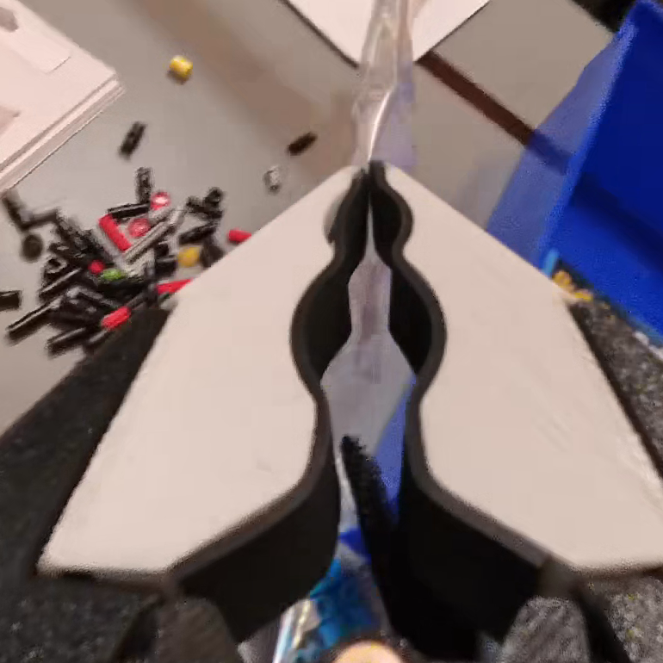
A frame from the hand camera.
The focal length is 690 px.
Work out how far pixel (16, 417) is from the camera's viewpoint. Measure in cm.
about 24.4cm

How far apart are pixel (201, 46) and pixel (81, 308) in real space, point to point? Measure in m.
about 0.151m

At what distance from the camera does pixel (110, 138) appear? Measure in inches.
about 11.5in

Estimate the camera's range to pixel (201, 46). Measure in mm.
about 330mm

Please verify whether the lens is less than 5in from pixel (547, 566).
yes

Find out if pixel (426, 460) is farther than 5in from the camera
no

